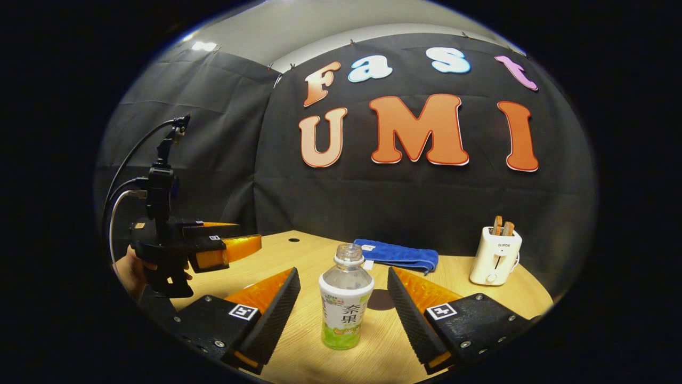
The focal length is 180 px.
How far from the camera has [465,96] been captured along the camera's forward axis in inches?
15.40

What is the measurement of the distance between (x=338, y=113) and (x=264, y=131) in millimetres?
555

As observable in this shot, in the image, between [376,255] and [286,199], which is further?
[286,199]

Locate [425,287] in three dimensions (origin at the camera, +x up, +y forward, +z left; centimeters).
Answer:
(-7.9, 10.2, -6.4)

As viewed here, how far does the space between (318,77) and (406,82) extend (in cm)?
52.9

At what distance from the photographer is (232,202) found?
33.82 inches

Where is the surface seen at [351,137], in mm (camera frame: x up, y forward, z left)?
(269, 661, -38)

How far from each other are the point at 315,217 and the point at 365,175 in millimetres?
331

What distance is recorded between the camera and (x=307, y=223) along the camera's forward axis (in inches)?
32.08

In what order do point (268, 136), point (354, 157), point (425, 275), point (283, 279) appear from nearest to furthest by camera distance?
point (283, 279), point (425, 275), point (354, 157), point (268, 136)

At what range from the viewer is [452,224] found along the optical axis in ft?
1.59

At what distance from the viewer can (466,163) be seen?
0.43 meters

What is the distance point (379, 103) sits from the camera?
57.8cm

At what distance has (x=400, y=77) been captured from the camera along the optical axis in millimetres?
522

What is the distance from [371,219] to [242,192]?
2.438 ft

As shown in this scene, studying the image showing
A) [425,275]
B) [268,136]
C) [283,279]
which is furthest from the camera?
[268,136]

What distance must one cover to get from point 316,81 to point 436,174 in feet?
2.77

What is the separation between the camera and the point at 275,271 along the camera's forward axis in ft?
1.53

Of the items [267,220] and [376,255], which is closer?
[376,255]

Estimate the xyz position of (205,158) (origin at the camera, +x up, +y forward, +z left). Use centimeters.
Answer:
(24.7, 74.0, 79.7)

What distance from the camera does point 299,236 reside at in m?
0.80

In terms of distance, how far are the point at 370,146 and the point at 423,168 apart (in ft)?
0.72

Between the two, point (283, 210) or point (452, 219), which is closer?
point (452, 219)
